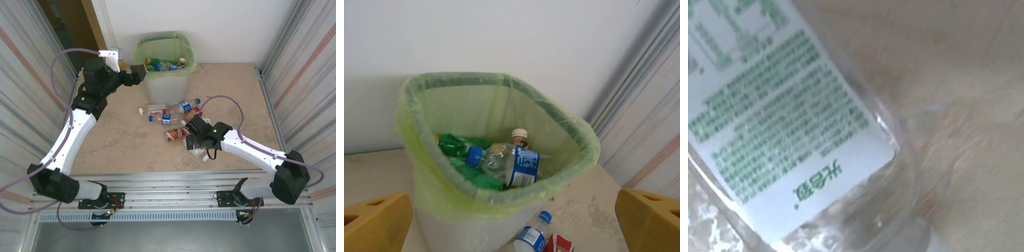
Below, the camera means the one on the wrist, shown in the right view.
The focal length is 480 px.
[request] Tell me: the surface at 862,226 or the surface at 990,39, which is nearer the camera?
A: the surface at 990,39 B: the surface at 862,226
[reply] B
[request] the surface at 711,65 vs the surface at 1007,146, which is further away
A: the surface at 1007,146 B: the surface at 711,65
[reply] A
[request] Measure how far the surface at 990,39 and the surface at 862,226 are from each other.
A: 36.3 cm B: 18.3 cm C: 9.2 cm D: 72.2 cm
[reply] C
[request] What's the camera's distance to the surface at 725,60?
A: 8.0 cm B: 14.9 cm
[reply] B
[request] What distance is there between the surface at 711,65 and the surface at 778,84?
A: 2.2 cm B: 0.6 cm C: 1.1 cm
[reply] A
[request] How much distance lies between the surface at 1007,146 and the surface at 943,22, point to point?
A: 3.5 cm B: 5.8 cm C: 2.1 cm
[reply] B
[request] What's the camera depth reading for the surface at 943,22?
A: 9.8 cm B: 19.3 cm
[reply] B
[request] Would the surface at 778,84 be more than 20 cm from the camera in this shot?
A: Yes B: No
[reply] B
